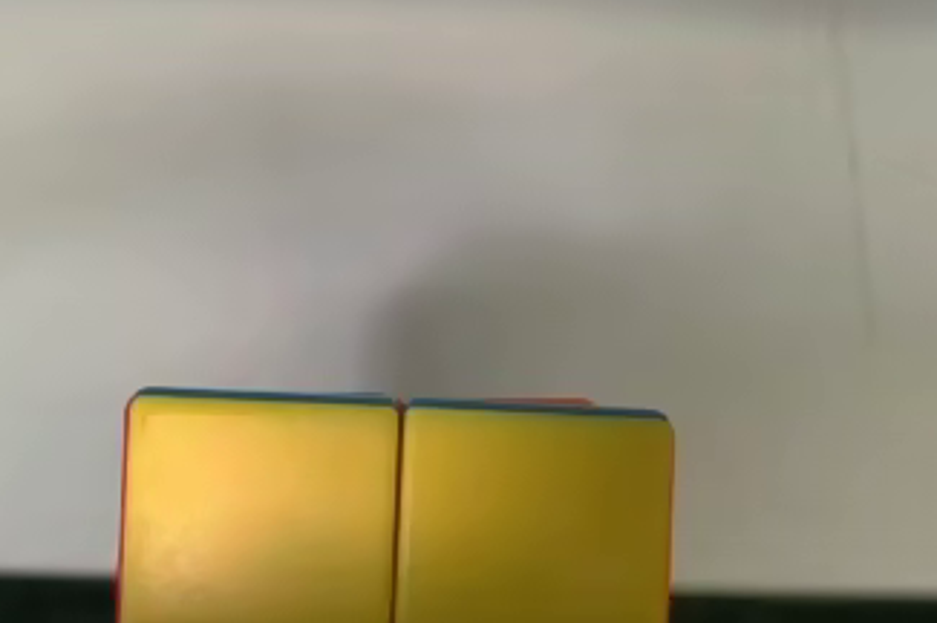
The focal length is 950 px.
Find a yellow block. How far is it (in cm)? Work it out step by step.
Pixel: (537, 520)
Edge pixels: (398, 539), (666, 551)
Size in pixels = √((666 − 398)² + (551 − 539)²) = 268 px
True size ≈ 2.4 cm
Depth = focal length × true size ÷ size in pixels = 950 × 2.4 ÷ 268 = 8.5 cm
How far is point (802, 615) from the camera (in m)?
0.286
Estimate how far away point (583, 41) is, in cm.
24.0
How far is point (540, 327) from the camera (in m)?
0.219
